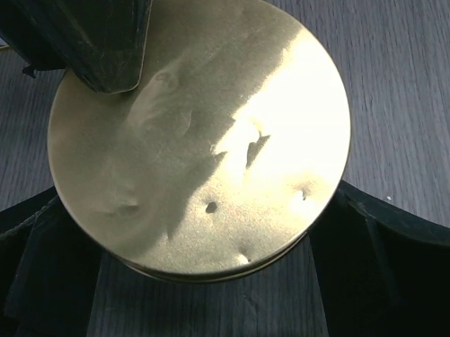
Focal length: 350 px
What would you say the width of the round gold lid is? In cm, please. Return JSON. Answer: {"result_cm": 7.8}
